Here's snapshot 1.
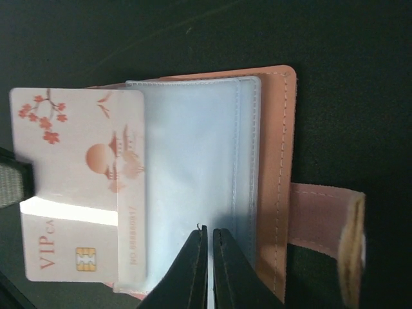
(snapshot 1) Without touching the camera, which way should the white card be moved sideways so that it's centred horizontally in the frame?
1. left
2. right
2
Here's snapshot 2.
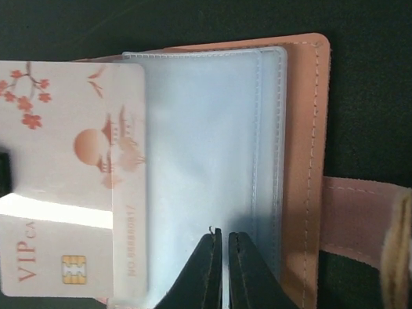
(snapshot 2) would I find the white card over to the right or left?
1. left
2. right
1
